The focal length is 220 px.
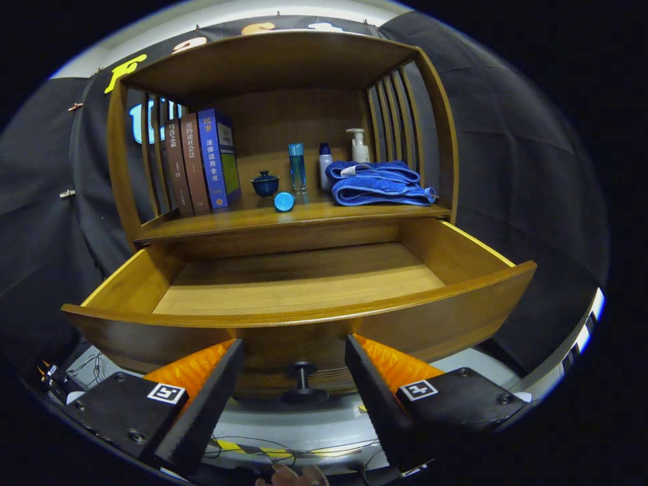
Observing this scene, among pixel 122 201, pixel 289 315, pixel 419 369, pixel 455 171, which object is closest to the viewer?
pixel 419 369

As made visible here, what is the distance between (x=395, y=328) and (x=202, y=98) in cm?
73.6

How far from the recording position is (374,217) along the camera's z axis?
0.311m

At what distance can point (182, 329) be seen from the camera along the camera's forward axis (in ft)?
0.377

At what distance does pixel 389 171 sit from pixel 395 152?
215mm

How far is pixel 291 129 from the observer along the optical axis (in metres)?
0.553

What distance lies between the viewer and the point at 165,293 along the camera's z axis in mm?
307

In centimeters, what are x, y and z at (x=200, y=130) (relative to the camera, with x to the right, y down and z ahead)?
(-25.7, -28.9, 36.8)

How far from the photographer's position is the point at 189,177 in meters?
0.407

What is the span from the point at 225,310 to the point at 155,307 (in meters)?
0.128

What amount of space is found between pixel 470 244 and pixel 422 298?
0.176 meters

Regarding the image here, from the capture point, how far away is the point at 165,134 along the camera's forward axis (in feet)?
1.134

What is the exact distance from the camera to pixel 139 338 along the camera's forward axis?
4.47 inches

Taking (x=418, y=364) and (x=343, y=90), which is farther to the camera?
(x=343, y=90)

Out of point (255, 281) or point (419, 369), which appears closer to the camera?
point (419, 369)

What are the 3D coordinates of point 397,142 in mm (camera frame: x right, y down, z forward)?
(190, -284, 479)

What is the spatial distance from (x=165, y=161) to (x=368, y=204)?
0.455 metres

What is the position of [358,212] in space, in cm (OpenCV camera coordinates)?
(5.2, -5.3, 32.9)

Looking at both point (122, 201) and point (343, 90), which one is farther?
point (343, 90)

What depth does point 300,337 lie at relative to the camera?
5.07 inches

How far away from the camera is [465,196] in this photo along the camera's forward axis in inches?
33.37

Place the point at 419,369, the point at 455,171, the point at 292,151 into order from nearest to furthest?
the point at 419,369 → the point at 455,171 → the point at 292,151

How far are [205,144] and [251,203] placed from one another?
0.189 metres
